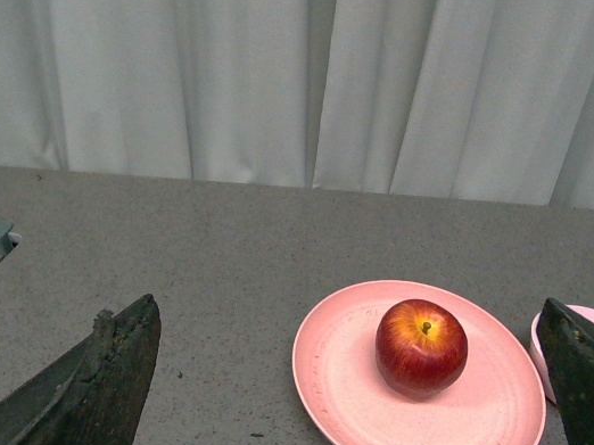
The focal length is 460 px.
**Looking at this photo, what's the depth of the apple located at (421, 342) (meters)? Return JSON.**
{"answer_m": 0.379}

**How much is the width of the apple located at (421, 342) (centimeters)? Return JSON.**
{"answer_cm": 7.6}

